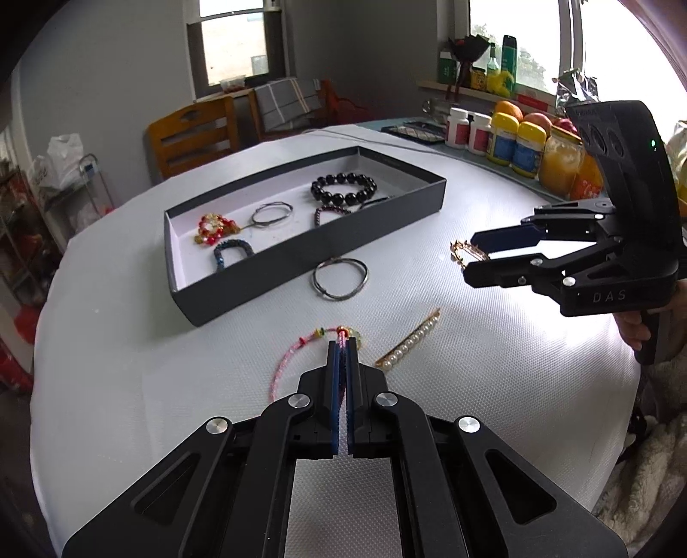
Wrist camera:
what's the gap in depth from pixel column 259, row 366 to pixel column 442, row 191
Answer in m. No need to be exact. Answer: 0.11 m
Determine whether pixel column 198, row 125 or pixel column 183, row 378 is closer to the camera. Answer: pixel column 183, row 378
How far is pixel column 390, row 196 from where the picture was taken, in m? No need to be exact. Answer: 0.32 m
Estimate how far from the lens pixel column 444, row 353 is. Answer in m. No need to be exact. Answer: 0.17 m
